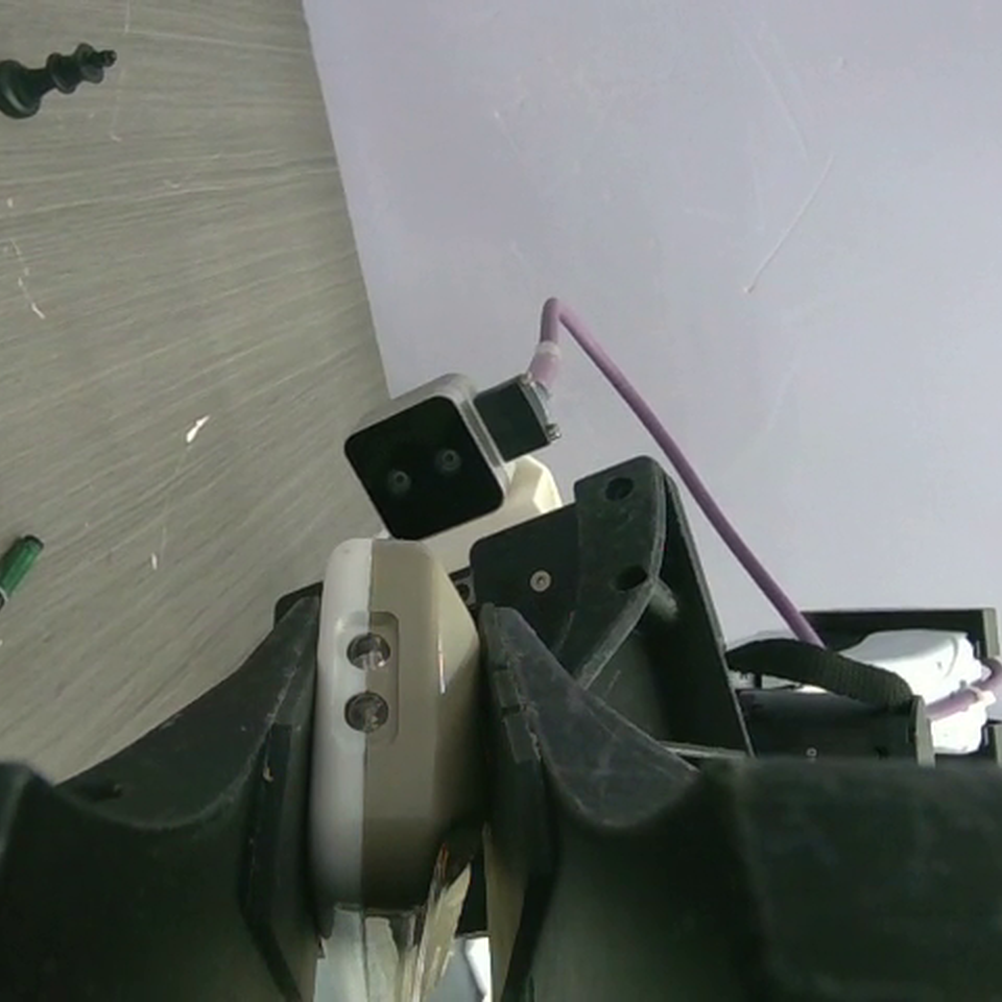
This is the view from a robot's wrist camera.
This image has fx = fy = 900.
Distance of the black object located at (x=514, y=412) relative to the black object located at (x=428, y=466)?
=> around 3.2 centimeters
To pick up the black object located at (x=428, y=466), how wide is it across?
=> around 4.2 centimeters
